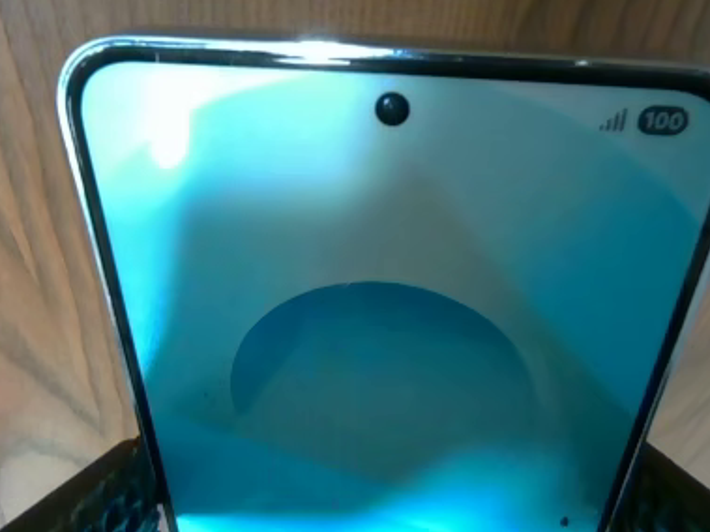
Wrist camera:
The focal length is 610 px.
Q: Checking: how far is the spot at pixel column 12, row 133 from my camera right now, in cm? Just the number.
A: 19.9
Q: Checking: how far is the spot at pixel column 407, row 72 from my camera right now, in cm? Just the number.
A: 6.2
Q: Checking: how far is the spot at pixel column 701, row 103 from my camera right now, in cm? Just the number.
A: 6.0
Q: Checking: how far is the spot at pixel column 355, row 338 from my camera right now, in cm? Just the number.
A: 7.8
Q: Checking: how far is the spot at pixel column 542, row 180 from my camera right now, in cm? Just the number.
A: 6.6
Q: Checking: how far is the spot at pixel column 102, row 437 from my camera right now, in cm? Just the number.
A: 31.9
